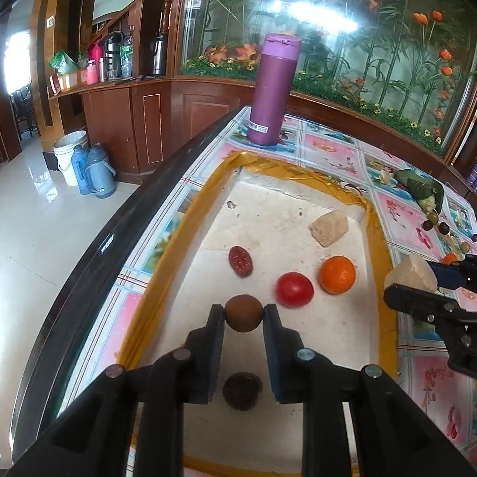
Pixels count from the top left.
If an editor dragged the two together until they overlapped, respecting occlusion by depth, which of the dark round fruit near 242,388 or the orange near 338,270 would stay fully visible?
The dark round fruit
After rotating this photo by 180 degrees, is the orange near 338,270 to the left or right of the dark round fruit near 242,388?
Left
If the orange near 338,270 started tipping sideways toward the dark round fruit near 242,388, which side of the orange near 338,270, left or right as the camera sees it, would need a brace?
Left
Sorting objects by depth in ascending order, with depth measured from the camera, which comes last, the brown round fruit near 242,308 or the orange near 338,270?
The orange
